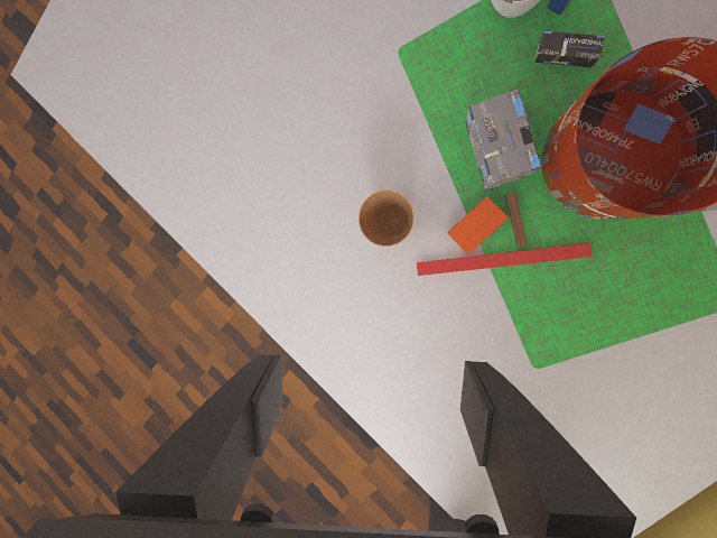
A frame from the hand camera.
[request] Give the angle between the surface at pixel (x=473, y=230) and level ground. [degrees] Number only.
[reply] 0
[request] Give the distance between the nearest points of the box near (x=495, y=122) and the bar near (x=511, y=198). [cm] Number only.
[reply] 1.4
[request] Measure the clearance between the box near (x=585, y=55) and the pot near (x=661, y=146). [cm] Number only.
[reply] 3.2
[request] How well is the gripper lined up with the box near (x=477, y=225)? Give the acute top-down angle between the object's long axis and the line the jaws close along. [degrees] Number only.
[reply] 45
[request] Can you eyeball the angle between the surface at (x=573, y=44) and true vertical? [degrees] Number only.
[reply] 90
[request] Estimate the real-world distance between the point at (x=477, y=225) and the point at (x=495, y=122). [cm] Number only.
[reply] 12.5
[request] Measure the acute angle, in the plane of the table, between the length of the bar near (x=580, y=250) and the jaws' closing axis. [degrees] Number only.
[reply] 9
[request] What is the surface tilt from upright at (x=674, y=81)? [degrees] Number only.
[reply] 1
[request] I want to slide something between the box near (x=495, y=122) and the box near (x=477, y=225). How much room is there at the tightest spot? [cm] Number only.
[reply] 0.9
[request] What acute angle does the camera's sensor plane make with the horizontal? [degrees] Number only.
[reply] 14
